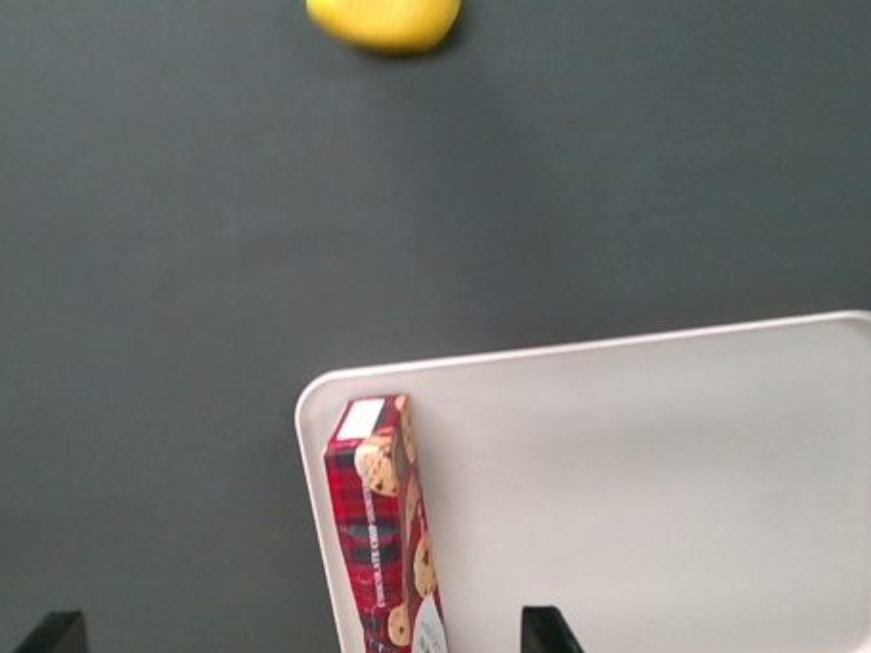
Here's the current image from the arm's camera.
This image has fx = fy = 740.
lateral move to align with the box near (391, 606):
right by 36 millimeters
TCP to the box along tool axis:
264 millimeters
Euclidean distance to the tray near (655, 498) from fingertips:
395 millimeters
